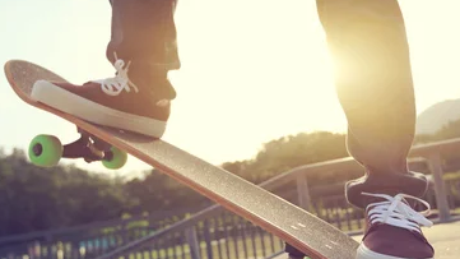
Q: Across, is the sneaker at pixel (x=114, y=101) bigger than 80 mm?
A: Yes.
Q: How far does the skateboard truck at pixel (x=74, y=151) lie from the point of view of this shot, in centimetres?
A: 98.9 cm.
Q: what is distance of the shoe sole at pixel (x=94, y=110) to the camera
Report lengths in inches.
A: 36.1 in.
